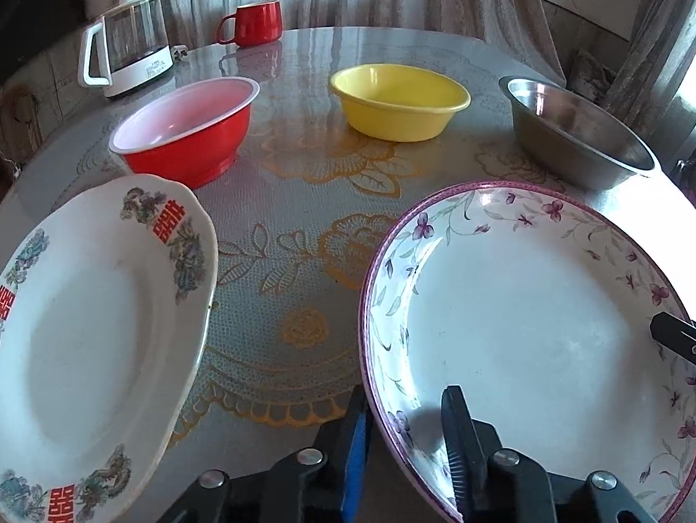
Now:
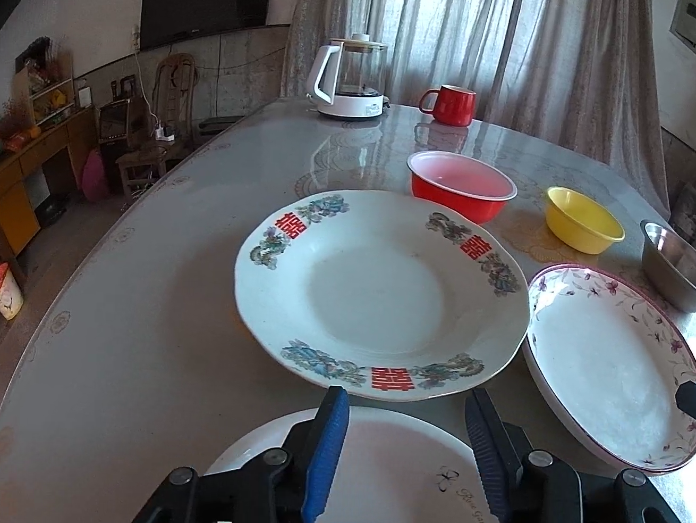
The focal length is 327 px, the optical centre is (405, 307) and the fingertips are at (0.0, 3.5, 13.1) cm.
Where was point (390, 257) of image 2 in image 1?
[96, 281]
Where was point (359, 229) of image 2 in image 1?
[66, 259]
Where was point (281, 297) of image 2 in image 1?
out of view
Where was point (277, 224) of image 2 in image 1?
out of view
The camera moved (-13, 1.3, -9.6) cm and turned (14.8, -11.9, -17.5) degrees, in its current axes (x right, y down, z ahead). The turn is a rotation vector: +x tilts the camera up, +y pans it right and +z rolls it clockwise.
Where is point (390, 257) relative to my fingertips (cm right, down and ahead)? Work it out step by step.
Match in image 1: (96, 281)
Lens distortion: too large to triangulate
Estimated depth ≈ 25.3 cm
Right of the camera = (x − centre x) × depth / focal length = (390 − 405) × 25.3 / 327 = -1.2 cm
Down from the camera = (y − centre y) × depth / focal length = (257 − 307) × 25.3 / 327 = -3.9 cm
Offset = (right, down, depth) − fingertips = (-1.2, -3.9, 25.3) − (0.0, 3.5, 13.1) = (-1.2, -7.4, 12.2) cm
Between the fingers? no
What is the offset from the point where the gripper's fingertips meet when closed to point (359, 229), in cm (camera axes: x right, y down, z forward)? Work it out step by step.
Match in image 1: (66, 259)
Lens distortion: too large to triangulate
Estimated depth ≈ 25.7 cm
Right of the camera ≈ -3.7 cm
Down from the camera ≈ -6.3 cm
Offset = (right, down, depth) − fingertips = (-3.7, -6.3, 25.7) − (0.0, 3.5, 13.1) = (-3.7, -9.8, 12.6) cm
Between the fingers? no
